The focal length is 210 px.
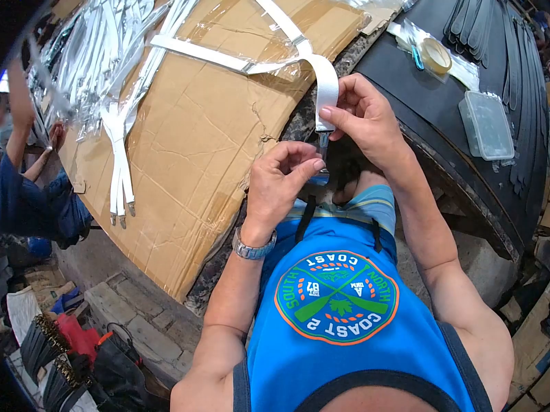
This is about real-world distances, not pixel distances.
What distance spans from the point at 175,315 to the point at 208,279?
1289 millimetres

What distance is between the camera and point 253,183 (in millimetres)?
273

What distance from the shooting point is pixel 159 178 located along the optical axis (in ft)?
1.27

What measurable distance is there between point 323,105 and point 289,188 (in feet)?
0.38

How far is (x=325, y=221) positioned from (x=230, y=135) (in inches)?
11.76

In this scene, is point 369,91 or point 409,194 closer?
point 369,91

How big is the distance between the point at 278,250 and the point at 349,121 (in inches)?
13.84

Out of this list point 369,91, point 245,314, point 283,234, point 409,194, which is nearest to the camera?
point 369,91

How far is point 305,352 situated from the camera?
18.9 cm

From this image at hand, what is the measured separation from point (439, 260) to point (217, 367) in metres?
0.36

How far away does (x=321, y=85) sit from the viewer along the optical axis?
206 millimetres

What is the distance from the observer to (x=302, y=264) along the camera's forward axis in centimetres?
34.8

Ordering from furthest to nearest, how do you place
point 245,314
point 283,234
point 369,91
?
point 283,234, point 245,314, point 369,91

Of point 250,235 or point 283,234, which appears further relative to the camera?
point 283,234

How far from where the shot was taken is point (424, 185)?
0.705 ft

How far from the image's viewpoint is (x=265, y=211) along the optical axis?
0.27m

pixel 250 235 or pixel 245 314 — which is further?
pixel 245 314

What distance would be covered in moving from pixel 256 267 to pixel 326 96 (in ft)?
0.83

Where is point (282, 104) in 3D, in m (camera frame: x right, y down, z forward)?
(0.009, -0.178, 0.337)

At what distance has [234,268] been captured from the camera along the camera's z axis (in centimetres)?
30.0

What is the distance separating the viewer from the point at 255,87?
33.9 cm

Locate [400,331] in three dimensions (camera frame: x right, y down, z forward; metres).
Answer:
(0.143, 0.146, 0.180)

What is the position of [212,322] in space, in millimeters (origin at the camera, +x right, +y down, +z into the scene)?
(-110, 195, 307)
